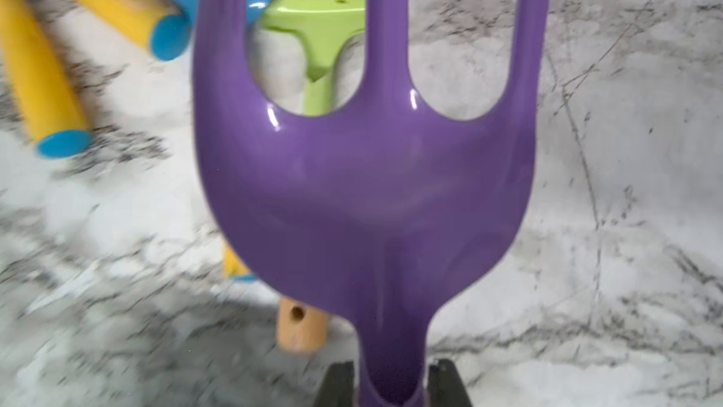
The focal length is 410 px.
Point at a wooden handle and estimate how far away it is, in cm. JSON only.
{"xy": [300, 321], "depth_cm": 18.1}
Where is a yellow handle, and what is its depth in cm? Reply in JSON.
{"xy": [55, 122], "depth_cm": 21.3}
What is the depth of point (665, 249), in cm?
18.7
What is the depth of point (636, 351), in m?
0.183
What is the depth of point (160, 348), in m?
0.213
